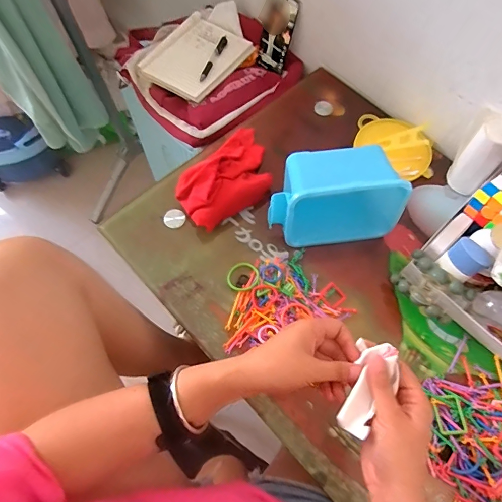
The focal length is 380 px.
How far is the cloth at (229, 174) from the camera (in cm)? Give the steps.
Endpoints: (183, 209), (264, 147)
Physical span ~ 16.6 cm
Span in pixels = sqrt((264 - 183)**2 + (209 - 147)**2) = 102 px
Distance from the camera = focal length * physical span / span in pixels = 380 * 16.6 / 102 = 61.8 cm
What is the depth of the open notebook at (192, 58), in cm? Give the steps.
Endpoints: (138, 68), (254, 47)
Physical span ~ 24.6 cm
Span in pixels = sqrt((254 - 138)**2 + (68 - 47)**2) = 118 px
Distance from the camera = focal length * physical span / span in pixels = 380 * 24.6 / 118 = 79.2 cm
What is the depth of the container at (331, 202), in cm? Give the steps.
Endpoints: (270, 201), (412, 189)
Physical span ~ 21.7 cm
Span in pixels = sqrt((412 - 270)**2 + (201 - 189)**2) = 143 px
Distance from the camera = focal length * physical span / span in pixels = 380 * 21.7 / 143 = 57.7 cm
